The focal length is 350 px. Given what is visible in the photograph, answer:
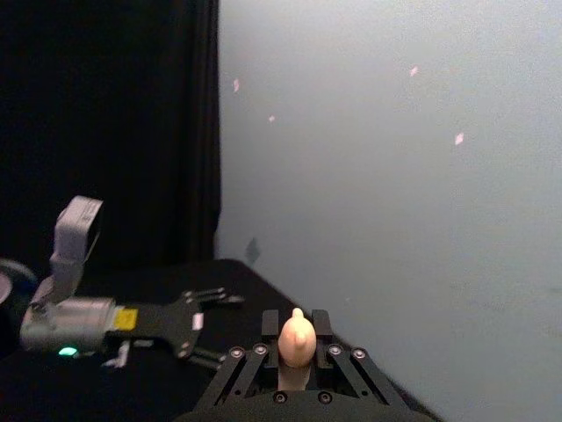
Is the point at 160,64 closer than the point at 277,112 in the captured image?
No

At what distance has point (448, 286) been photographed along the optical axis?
0.441m

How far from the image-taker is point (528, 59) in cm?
34.8

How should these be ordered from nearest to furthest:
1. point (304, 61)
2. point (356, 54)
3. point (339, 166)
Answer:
point (356, 54), point (339, 166), point (304, 61)

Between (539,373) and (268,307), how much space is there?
0.450 m

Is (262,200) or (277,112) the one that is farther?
(262,200)

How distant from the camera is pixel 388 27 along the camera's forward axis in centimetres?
48.8

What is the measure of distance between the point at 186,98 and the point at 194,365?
2.573 feet

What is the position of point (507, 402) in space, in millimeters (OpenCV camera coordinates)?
(260, 217, 390)

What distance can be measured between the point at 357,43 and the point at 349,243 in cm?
32.1

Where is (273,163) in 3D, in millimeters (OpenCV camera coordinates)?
(-12, -105, 769)

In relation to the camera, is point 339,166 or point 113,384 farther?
point 339,166

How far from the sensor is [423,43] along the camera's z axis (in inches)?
17.47

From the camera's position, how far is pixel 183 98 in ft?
3.137

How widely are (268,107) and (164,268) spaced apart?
1.498 ft

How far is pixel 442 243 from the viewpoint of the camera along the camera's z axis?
0.443 meters

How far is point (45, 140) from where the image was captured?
2.669 ft

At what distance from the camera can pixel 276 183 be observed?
30.11 inches

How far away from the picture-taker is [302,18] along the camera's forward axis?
2.124 ft

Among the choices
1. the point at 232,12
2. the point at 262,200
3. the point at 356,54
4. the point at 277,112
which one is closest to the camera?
the point at 356,54

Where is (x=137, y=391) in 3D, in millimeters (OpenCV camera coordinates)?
(-190, 242, 460)

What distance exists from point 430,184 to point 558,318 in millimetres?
197

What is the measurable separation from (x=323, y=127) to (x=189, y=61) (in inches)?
20.72
